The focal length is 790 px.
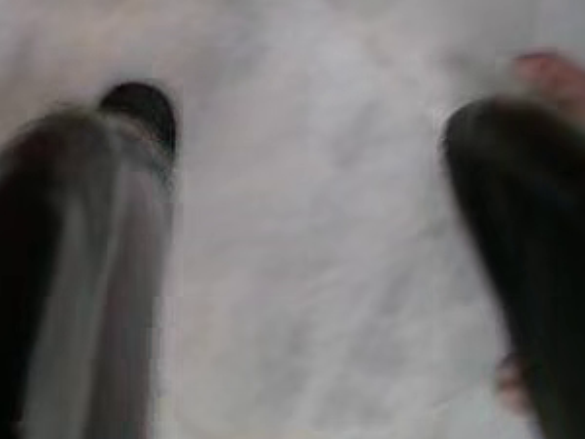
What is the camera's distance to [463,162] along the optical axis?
0.320 feet

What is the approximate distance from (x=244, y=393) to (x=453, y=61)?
1.043 ft

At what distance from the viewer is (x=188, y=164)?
0.632m

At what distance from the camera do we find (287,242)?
0.652 meters

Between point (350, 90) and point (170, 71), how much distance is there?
141 millimetres

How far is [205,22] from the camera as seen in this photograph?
0.598m

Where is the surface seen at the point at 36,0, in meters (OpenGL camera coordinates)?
(-0.202, 0.172, -0.591)

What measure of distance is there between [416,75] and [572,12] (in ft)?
0.423

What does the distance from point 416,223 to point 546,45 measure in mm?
171

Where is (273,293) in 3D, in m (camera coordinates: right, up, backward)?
(-0.017, -0.059, -0.662)

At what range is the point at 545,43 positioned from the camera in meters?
0.632

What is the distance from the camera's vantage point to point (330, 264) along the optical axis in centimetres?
65.7

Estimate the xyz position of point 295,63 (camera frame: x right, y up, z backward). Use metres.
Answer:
(0.002, 0.122, -0.609)

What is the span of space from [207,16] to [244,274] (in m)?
0.211

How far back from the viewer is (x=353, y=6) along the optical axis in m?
0.604

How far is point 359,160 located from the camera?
630 millimetres

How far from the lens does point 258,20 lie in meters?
0.600

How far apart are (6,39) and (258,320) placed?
0.307 metres
